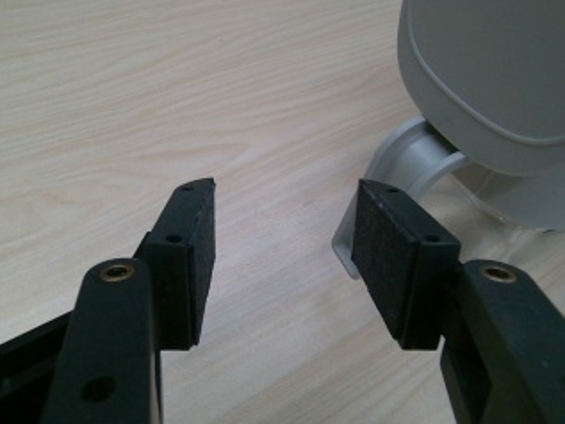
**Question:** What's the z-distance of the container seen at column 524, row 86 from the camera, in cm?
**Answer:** The container seen at column 524, row 86 appears at a camera distance of 10.5 centimeters.

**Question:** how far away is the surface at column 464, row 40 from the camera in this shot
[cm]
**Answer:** The scene depth at the surface at column 464, row 40 is 11.5 centimeters.

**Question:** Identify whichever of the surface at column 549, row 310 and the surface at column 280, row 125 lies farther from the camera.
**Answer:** Of the surface at column 549, row 310 and the surface at column 280, row 125, the one sitting further away is the surface at column 280, row 125.

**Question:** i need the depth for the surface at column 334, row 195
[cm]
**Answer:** The range from the camera to the surface at column 334, row 195 is 23.3 centimeters.

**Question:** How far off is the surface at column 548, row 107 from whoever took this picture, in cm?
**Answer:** The surface at column 548, row 107 is at a depth of 10.2 centimeters.

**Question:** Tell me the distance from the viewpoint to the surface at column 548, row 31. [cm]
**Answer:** By my estimate, the surface at column 548, row 31 is 9.8 centimeters from the camera.

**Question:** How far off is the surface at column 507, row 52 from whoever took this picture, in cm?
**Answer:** The estimated depth of the surface at column 507, row 52 from the camera is 10.7 centimeters.

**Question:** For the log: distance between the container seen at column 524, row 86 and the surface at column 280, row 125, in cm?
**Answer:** The distance of the container seen at column 524, row 86 from the surface at column 280, row 125 is about 17.5 centimeters.

